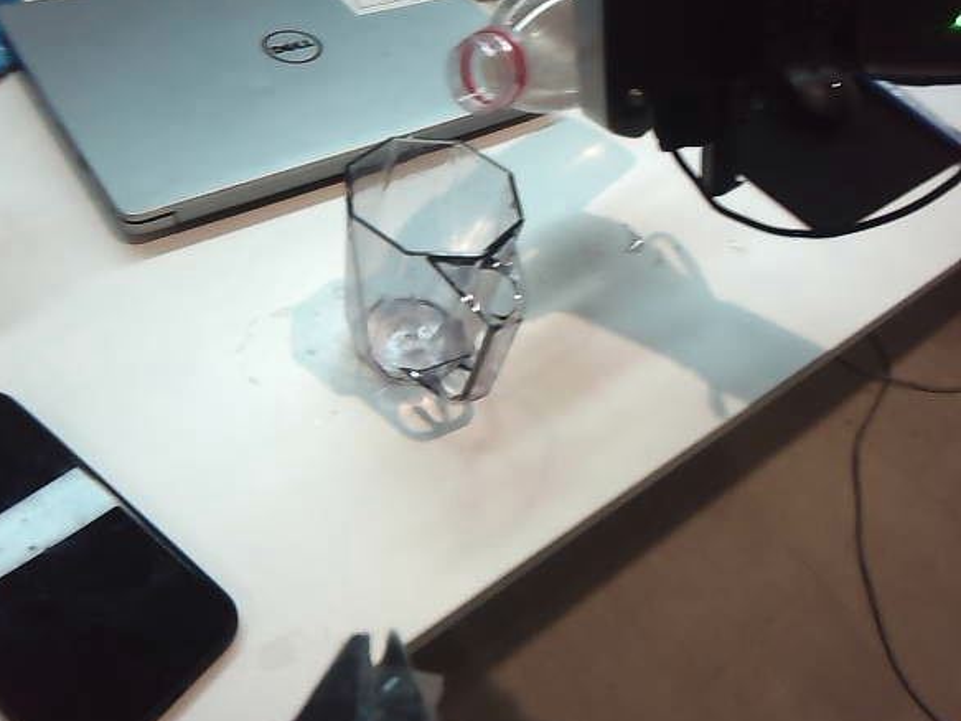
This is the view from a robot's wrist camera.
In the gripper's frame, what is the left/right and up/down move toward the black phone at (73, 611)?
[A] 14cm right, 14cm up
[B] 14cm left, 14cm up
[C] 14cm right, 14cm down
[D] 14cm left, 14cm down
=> [D]
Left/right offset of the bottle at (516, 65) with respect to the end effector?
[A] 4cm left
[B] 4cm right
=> [B]
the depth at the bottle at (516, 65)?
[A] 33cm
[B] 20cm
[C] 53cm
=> [A]
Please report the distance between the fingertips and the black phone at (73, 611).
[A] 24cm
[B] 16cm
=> [A]
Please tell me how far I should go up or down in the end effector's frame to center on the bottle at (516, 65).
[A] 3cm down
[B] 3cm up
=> [B]
